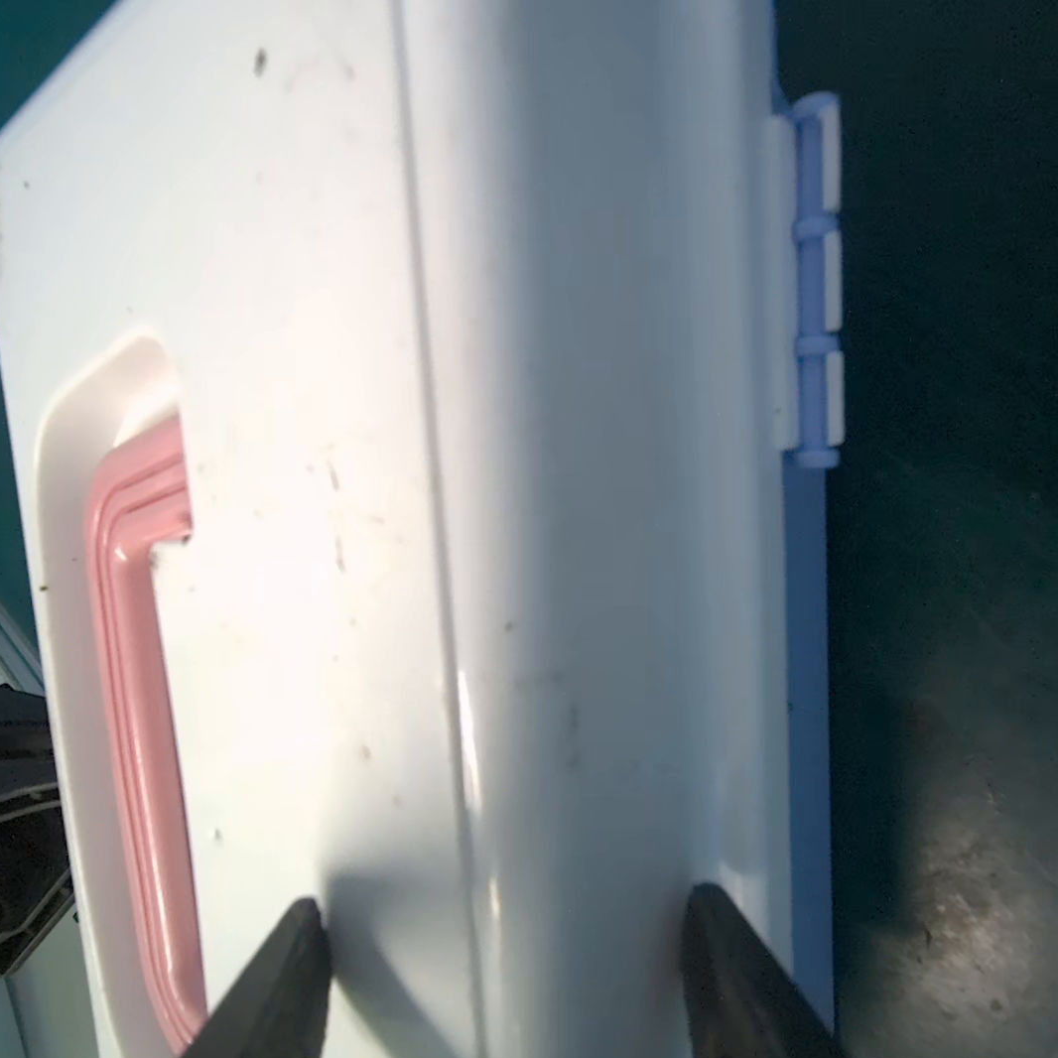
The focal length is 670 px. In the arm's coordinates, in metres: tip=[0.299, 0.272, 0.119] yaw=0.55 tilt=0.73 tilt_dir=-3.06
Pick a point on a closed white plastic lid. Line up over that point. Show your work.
Closed white plastic lid: pixel (358, 413)
Spot straight below the gripper: (482, 943)
Gap right in the image: about -0.003 m
Gap up in the image: about 0.068 m
Image right, in the arm's axes = (cos(yaw), sin(yaw)) = (cos(0.55), sin(0.55)) = (0.853, 0.523)
Image up, in the arm's axes = (-sin(yaw), cos(yaw)) = (-0.523, 0.853)
Move = gap right * image right + gap up * image up = -0.003 * (0.853, 0.523) + 0.068 * (-0.523, 0.853) = (-0.038, 0.056) m
New position = tip + move = (0.299, 0.272) + (-0.038, 0.056) = (0.261, 0.328) m
Length of the move = sqrt((-0.038)^2 + 0.056^2) = 0.068 m
Lined up before moving (within 0.02 m)? 0.068 >= 0.02, so no
